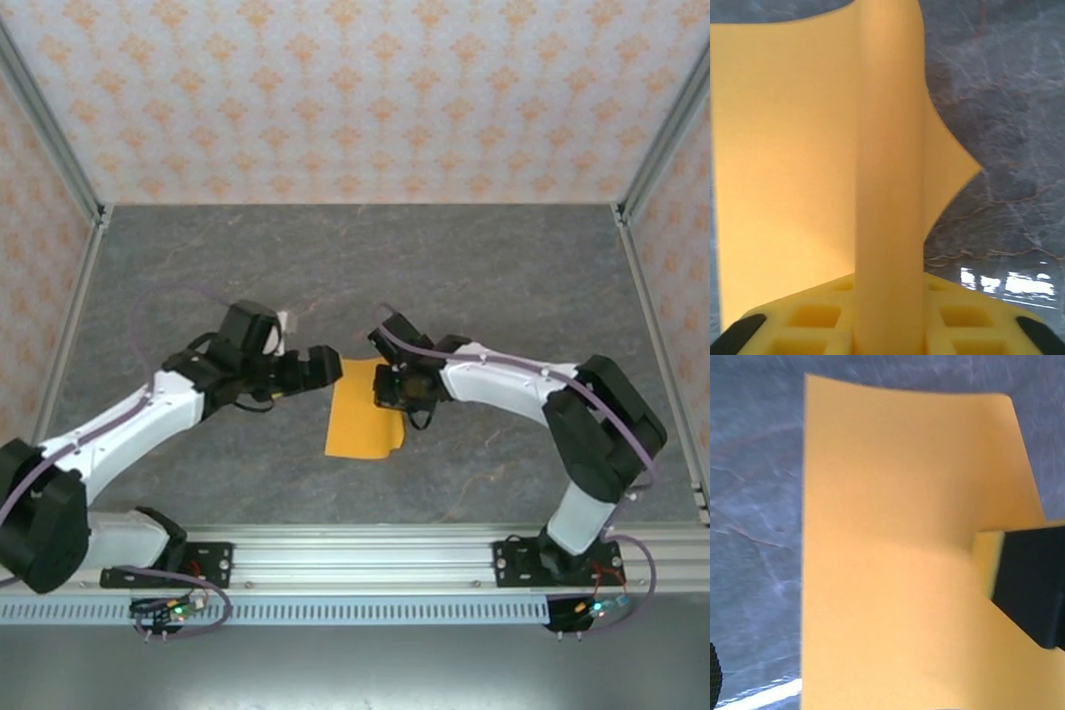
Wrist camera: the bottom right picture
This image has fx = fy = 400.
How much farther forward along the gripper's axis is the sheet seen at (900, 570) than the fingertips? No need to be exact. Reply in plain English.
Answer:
Depth-wise, along the approach, the sheet seen at (900, 570) lies in front of the fingers by 0.12 metres.
